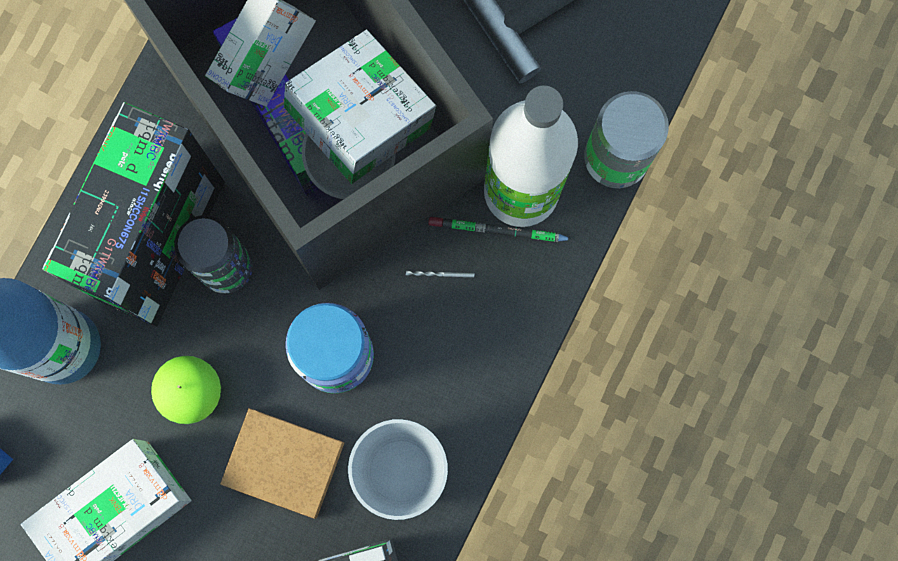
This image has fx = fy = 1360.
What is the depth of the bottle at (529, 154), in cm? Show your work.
Real size: about 7.3 cm
Edge pixels: (490, 140), (569, 170)
Apparent size = sqrt((569 - 490)^2 + (170 - 140)^2) = 85 px
Distance = focal length * real size / apparent size = 1360 * 7.3 / 85 = 116.8 cm
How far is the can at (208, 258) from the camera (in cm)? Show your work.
Real size: about 5.1 cm
Edge pixels: (193, 274), (233, 234)
Apparent size = sqrt((233 - 193)^2 + (274 - 234)^2) = 57 px
Distance = focal length * real size / apparent size = 1360 * 5.1 / 57 = 121.7 cm
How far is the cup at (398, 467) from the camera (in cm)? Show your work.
Real size: about 9.0 cm
Edge pixels: (398, 419), (398, 519)
Apparent size = 519 - 419 = 100 px
Distance = focal length * real size / apparent size = 1360 * 9.0 / 100 = 122.4 cm
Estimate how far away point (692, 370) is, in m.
2.173
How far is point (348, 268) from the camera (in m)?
1.338
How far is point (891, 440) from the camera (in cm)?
215.7
